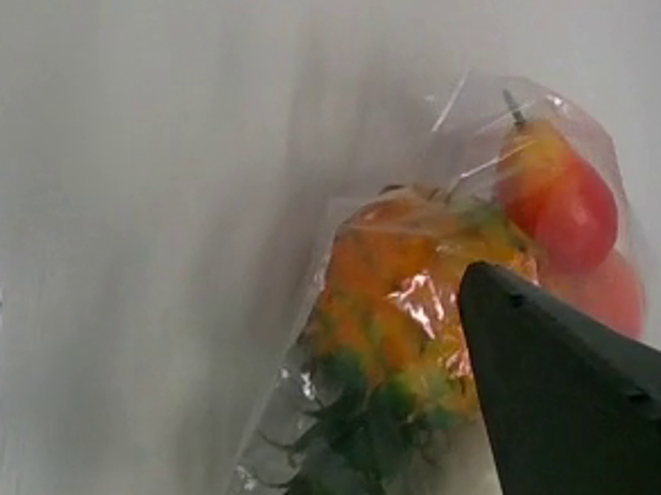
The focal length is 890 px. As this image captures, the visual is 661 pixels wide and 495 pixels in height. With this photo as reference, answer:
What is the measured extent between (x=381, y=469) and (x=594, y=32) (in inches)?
12.80

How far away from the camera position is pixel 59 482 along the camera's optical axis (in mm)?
372

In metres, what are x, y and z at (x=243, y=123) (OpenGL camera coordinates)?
(-0.043, 0.060, -0.422)

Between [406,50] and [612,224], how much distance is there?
5.52 inches

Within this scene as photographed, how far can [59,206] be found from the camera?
0.370 meters

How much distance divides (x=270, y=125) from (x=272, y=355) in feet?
0.367

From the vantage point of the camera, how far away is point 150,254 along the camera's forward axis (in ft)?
1.292

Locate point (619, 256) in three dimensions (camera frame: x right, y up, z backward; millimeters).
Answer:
(143, -3, -458)

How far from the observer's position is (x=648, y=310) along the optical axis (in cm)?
59.1

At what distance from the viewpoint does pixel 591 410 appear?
10.1 centimetres

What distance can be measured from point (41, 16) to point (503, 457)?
0.305 m

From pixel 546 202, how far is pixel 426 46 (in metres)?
0.126

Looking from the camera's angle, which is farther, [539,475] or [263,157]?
[263,157]

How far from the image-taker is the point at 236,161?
1.376ft

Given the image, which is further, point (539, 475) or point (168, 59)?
point (168, 59)

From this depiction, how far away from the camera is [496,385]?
0.445ft

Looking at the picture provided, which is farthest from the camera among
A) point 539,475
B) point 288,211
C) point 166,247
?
point 288,211

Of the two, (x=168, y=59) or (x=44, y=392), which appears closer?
(x=44, y=392)

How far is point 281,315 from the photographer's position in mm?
434

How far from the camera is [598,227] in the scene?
1.399 feet

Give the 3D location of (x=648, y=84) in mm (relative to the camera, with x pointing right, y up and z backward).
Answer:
(209, 109, -596)

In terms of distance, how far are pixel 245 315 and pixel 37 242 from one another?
0.107 metres

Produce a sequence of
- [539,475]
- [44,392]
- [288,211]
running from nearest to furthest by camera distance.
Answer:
[539,475] < [44,392] < [288,211]
